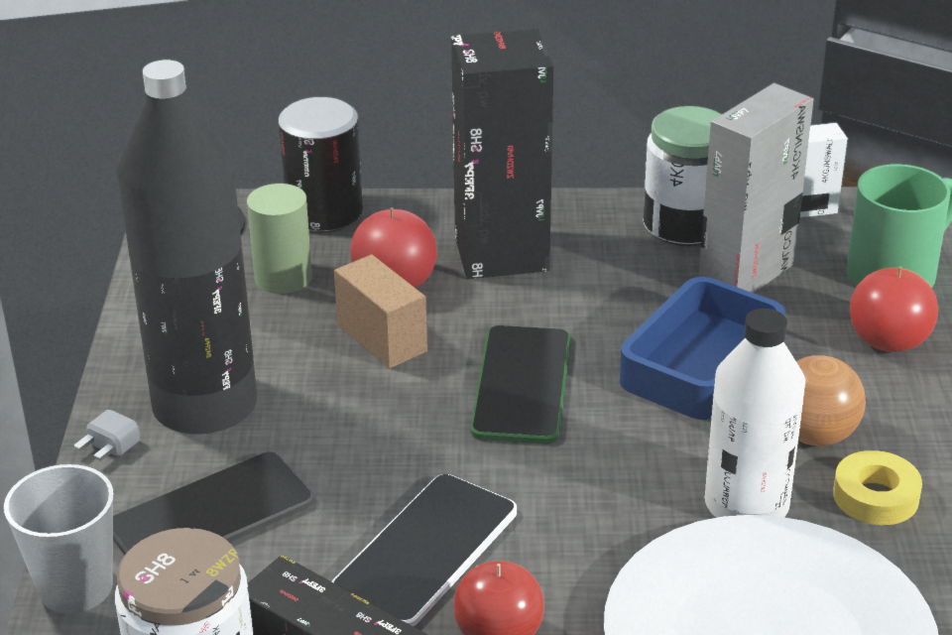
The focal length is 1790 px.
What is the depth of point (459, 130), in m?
1.578
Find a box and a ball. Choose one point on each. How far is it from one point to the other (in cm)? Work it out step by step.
Box: pixel (502, 152), depth ≈ 156.4 cm
Ball: pixel (829, 401), depth ≈ 139.6 cm
Difference in the image plane ≈ 32.9 cm
Depth difference = 156.4 − 139.6 = 16.8 cm
Distance = √(difference in the image plane² + depth difference²) = √(32.9² + 16.8²) = 36.9 cm
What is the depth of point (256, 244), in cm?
160.1
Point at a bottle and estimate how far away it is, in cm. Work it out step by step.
Position in the image: (186, 260)
Opposite edges: (129, 254), (240, 238)
Apparent size = √((240 − 129)² + (254 − 238)²) = 112 px
Real size ≈ 8.6 cm
Depth = focal length × real size / apparent size = 1790 × 8.6 / 112 = 137.4 cm
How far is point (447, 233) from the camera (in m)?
1.700
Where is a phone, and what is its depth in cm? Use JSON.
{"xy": [220, 503], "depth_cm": 138.1}
